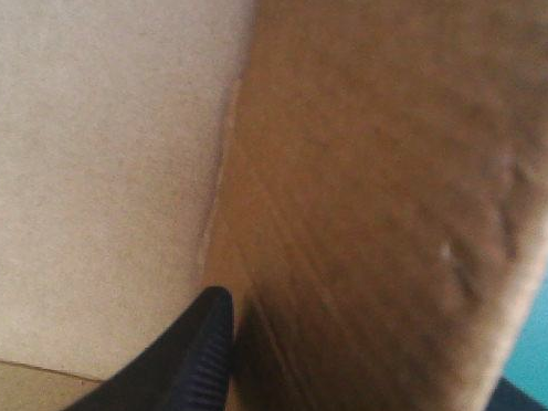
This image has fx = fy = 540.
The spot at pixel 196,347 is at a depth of 93 mm.
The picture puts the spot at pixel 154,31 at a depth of 147 mm.
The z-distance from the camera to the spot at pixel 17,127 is 158 mm.
